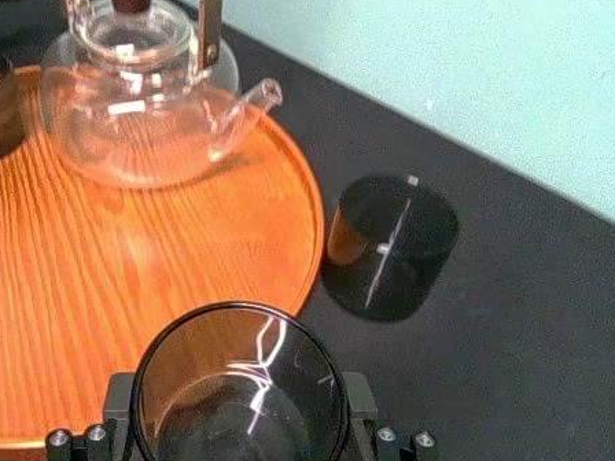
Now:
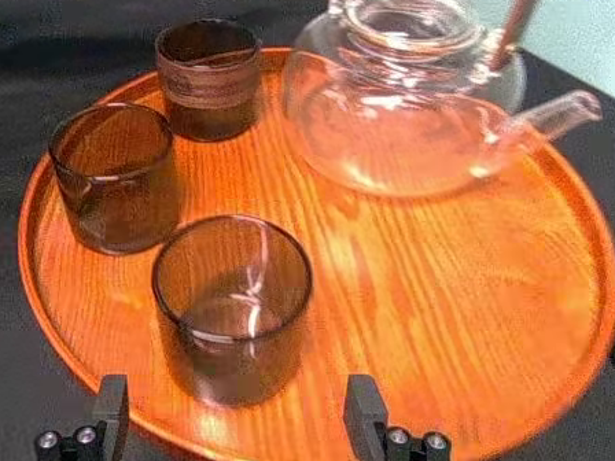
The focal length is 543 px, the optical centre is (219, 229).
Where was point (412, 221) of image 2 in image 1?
[169, 206]
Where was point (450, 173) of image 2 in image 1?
[196, 159]
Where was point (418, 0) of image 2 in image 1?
[134, 16]
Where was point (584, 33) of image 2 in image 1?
[305, 27]
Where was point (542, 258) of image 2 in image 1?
[275, 219]
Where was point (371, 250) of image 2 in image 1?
[134, 238]
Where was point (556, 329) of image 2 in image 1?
[284, 275]
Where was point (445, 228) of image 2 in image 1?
[197, 208]
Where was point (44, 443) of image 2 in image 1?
on the gripper
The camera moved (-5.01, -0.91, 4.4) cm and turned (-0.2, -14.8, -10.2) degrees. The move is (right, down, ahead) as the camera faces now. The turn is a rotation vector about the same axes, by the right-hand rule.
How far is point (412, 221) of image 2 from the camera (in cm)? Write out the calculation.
In image 1: (169, 206)
Lens distortion: small
Without the rotation = (169, 206) rotated by (0.2, 14.8, 10.2) degrees = (315, 208)
Disparity in x = 315 − 412 = -97 px
Pixels from centre = 315 − 219 = 96 px
Depth = (focal length × move right − pixels from centre × move ahead) / disparity = (543 × (-5.01) − 96 × 4.4) / (-97) = (-2720.43 − 422.4) / (-97) = -3142.83 / (-97) = 32.4 cm
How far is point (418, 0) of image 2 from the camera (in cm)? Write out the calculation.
In image 1: (134, 16)
Lens distortion: small
Without the rotation = (134, 16) rotated by (0.2, 14.8, 10.2) degrees = (314, 14)
Disparity in x = 314 − 418 = -104 px
Pixels from centre = 314 − 219 = 95 px
Depth = (focal length × move right − pixels from centre × move ahead) / disparity = (543 × (-5.01) − 95 × 4.4) / (-104) = (-2720.43 − 418) / (-104) = -3138.43 / (-104) = 30.2 cm
